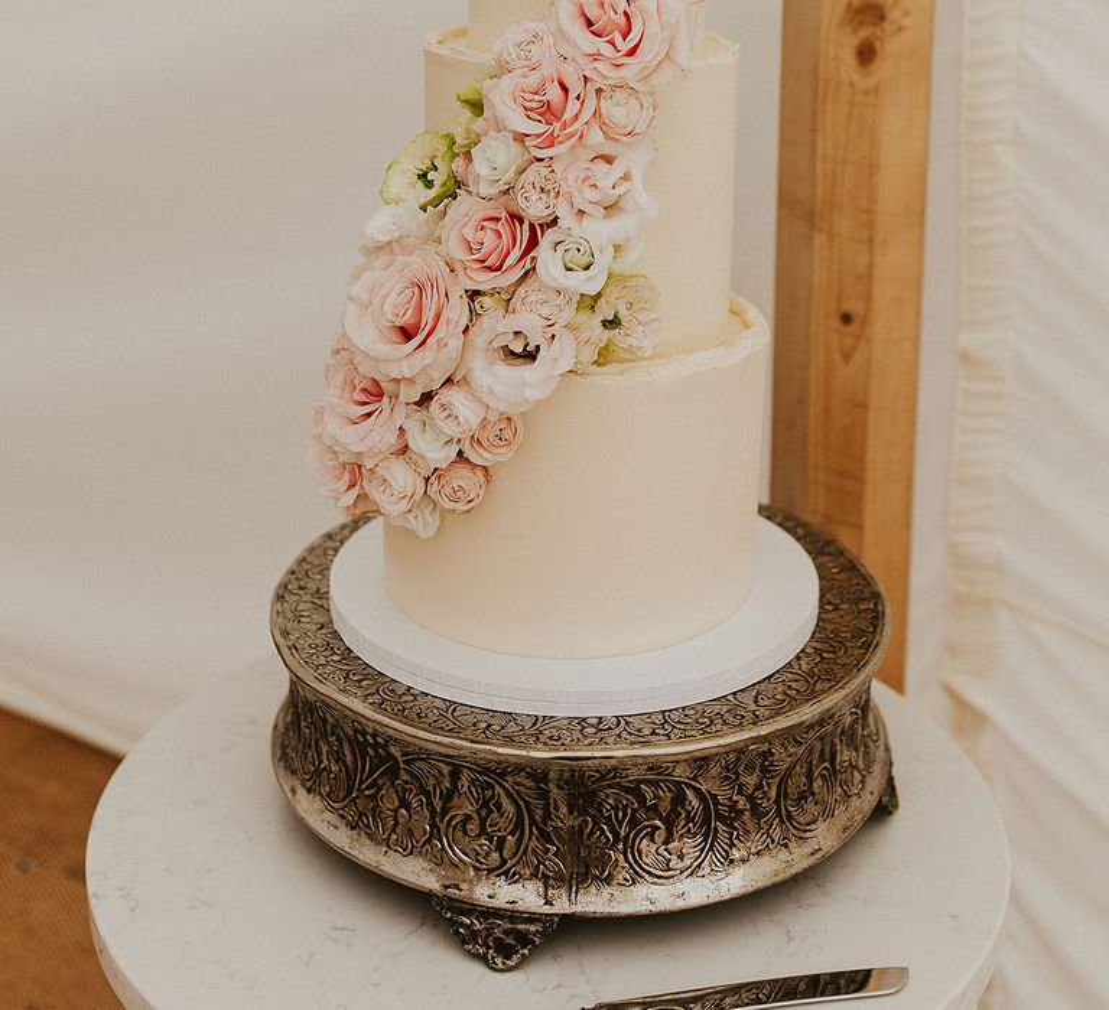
estimated depth of the ornate embossed cake stand at (584, 774): 1.49 m
the cake stand pedestal foot at (496, 932) maximum length: 0.07 m
distance between the cake stand pedestal foot at (496, 932) and the ornate embossed cake stand at (584, 774): 0.12 m
dist the marble table top at (384, 941) to the white cake board at (582, 678): 0.21 m
the ornate embossed cake stand at (584, 774) measured width: 0.39 m
